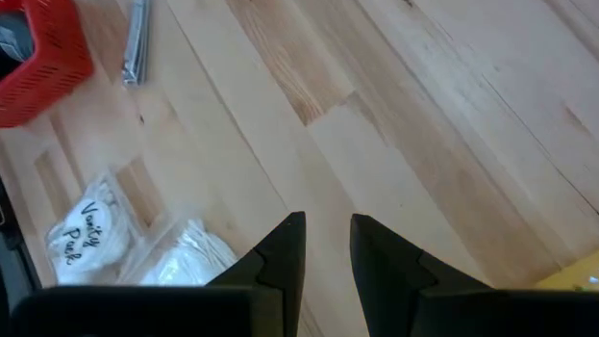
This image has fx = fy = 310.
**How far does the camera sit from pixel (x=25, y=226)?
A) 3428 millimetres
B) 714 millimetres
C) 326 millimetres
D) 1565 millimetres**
C)

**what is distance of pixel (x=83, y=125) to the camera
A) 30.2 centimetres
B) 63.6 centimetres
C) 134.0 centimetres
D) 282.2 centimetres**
A)

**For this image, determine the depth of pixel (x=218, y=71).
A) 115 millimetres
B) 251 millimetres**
B)

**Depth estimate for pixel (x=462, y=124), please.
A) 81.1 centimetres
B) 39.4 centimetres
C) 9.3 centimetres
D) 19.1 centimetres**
D)

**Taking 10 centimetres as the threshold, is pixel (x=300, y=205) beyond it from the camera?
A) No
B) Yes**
B)

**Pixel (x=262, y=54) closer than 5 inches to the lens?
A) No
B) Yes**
A)

